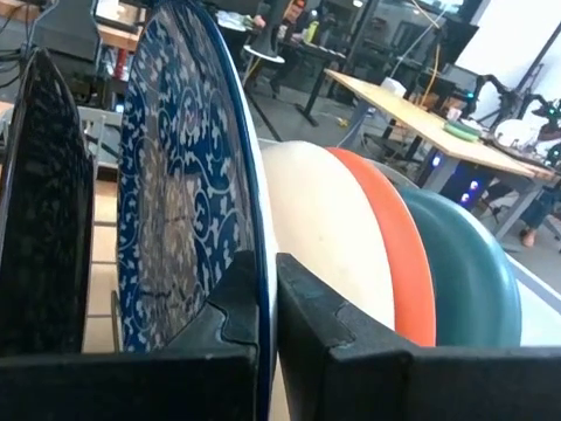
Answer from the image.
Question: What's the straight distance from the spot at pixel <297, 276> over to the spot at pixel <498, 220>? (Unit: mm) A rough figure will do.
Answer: 3509

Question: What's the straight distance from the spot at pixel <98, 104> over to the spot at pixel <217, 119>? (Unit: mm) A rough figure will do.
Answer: 389

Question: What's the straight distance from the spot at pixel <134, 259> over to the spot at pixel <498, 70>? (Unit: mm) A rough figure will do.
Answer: 3955

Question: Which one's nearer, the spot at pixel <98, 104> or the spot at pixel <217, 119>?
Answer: spot at pixel <217, 119>

